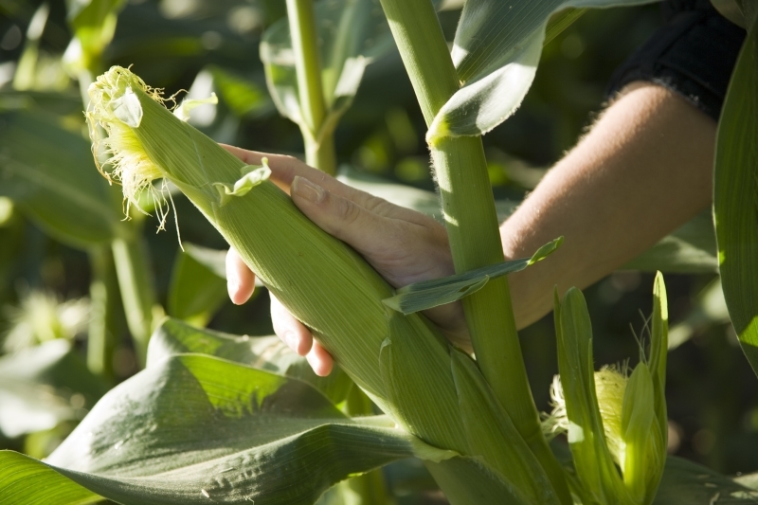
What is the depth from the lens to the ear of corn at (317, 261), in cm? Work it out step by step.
Edges: (92, 84), (550, 503)
Physical size across the view ≈ 27.8 cm
Size in pixels = √((550 − 92)² + (503 − 84)²) = 621 px
Focal length ≈ 2520 px
Depth = focal length × physical size / size in pixels = 2520 × 27.8 / 621 = 112.8 cm
